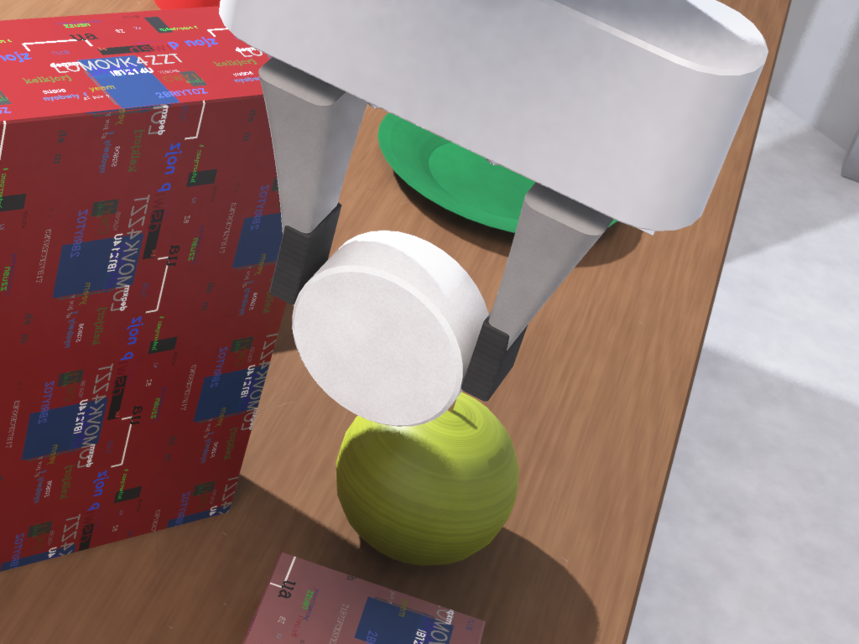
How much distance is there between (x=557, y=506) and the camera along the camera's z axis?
2.817 ft

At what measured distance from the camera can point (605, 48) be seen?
43.6cm

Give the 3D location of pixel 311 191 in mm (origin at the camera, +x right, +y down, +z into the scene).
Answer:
(-32, -35, 505)

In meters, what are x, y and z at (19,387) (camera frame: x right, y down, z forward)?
(-0.147, 0.024, 0.676)

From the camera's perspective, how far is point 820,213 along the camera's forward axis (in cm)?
311.8

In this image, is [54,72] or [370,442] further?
[370,442]

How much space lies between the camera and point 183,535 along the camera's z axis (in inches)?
30.53

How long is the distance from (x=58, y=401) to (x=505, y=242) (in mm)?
397

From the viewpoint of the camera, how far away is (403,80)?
1.526ft

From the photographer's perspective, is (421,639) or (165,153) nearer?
(165,153)

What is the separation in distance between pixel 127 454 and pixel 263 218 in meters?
0.11

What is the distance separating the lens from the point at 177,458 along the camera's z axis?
29.61 inches

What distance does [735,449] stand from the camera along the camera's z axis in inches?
97.89

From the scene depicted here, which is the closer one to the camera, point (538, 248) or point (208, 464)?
point (538, 248)

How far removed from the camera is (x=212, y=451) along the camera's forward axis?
2.502 feet

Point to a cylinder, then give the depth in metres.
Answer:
[389, 328], 0.518 metres

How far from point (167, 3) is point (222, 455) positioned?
0.46 m

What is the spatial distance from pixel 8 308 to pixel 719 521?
1.79 meters
